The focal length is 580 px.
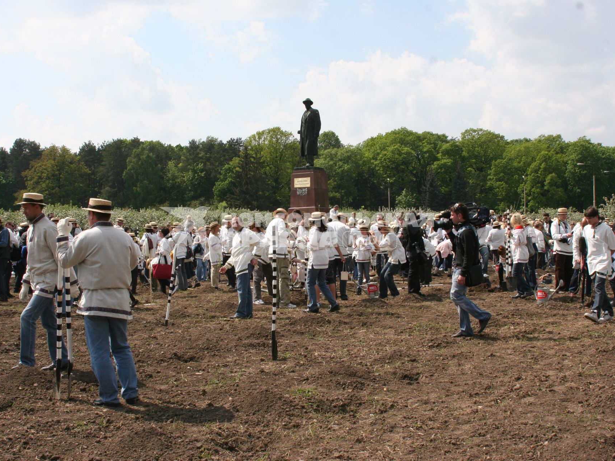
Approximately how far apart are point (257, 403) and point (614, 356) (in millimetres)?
4637

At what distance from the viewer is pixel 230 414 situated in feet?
17.8

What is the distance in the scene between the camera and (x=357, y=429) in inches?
200

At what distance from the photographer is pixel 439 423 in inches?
204

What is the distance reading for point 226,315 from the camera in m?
11.4

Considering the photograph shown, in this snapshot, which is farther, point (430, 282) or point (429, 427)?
point (430, 282)

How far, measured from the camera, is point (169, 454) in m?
4.42

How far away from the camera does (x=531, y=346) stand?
321 inches

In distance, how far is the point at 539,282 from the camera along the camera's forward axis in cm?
1554

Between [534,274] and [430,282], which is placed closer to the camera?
[534,274]

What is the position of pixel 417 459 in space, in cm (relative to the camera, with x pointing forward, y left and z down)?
(440, -83, 174)

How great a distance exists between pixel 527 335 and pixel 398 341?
2008mm

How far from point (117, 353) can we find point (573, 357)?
5.54 metres

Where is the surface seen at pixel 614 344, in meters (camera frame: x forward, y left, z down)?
(7.85, -4.13, 1.54)

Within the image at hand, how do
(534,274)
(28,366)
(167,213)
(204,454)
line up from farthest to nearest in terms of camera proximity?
(167,213)
(534,274)
(28,366)
(204,454)

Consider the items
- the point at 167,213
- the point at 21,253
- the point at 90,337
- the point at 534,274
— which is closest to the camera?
the point at 90,337

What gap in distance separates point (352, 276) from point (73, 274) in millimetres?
12825

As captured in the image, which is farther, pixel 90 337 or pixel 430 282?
pixel 430 282

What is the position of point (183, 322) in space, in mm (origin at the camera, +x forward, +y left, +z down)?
(10635, 2286, 1702)

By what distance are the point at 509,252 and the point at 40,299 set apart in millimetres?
11645

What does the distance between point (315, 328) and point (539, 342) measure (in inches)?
137

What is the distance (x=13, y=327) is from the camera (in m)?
9.92

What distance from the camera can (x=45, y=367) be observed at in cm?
684
